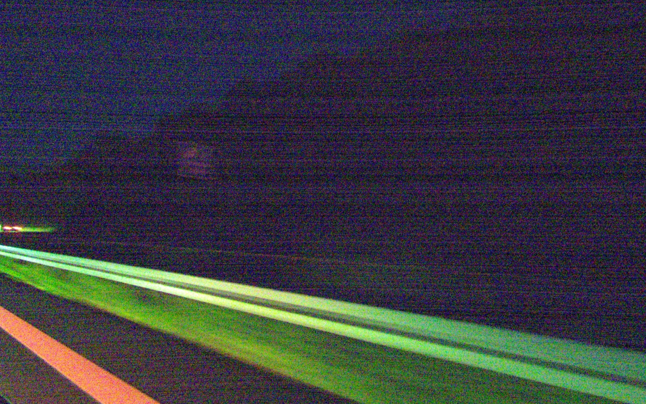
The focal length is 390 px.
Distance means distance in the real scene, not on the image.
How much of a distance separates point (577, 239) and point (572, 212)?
160cm

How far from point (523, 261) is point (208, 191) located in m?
34.5

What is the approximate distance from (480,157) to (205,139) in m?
31.0

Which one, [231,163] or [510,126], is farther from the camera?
[231,163]

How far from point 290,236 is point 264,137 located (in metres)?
11.8

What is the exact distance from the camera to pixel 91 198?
6848 centimetres

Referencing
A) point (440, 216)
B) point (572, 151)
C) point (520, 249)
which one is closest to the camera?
point (520, 249)

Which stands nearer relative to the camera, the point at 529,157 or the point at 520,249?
the point at 520,249

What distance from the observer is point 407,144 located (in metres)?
30.1

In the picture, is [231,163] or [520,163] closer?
[520,163]

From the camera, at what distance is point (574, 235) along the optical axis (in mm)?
22465

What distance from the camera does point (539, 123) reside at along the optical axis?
76.6 ft

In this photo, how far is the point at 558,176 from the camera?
23348 millimetres

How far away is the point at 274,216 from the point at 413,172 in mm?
15646

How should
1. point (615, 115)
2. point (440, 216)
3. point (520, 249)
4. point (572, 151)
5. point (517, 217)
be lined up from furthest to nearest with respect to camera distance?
point (440, 216) → point (517, 217) → point (572, 151) → point (615, 115) → point (520, 249)

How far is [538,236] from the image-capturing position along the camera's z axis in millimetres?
23373

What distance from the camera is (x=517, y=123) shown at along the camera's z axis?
27892mm

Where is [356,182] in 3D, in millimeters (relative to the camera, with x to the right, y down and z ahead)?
(2950, -1710, 35560)

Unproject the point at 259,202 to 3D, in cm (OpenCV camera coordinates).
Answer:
(-646, 9, 4011)

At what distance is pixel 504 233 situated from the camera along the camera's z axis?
80.8 feet

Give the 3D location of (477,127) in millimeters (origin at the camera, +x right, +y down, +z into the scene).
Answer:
(10436, -4862, 26889)

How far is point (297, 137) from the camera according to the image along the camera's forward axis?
3602cm

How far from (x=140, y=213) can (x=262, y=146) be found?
2573 centimetres
